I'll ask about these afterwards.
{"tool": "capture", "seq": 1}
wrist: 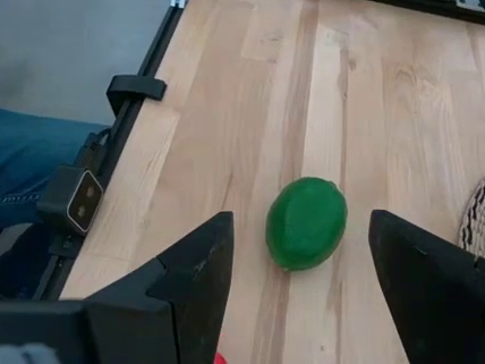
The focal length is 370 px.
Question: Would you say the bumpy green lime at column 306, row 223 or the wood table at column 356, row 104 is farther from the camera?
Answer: the wood table

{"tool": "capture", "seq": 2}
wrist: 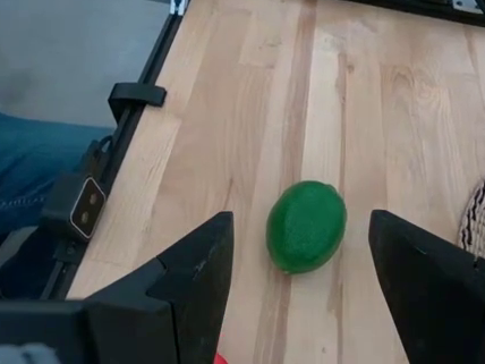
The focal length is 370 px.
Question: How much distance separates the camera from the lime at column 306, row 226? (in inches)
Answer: about 12.0 in

